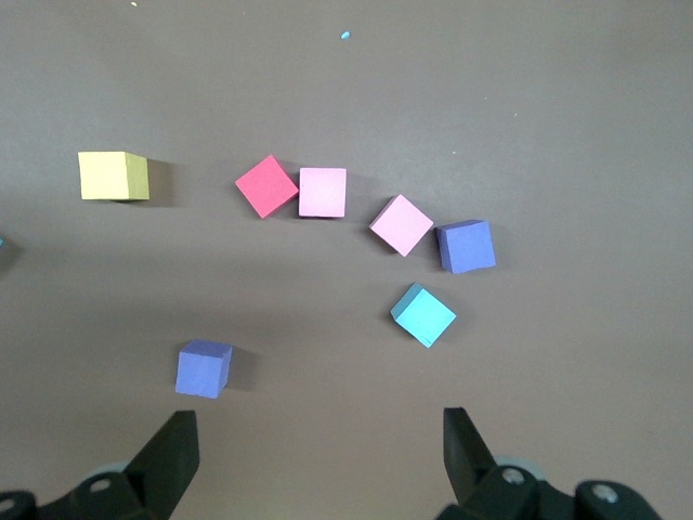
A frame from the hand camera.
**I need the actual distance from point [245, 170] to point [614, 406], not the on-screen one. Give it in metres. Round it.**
Around 0.67 m.

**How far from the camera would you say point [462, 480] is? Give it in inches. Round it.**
Around 5 in.

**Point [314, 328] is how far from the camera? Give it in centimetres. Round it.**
Around 62 cm.

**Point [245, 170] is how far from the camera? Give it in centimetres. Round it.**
Around 60 cm.

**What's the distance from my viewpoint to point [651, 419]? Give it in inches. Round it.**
Around 26 in.

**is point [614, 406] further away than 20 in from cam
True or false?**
True.

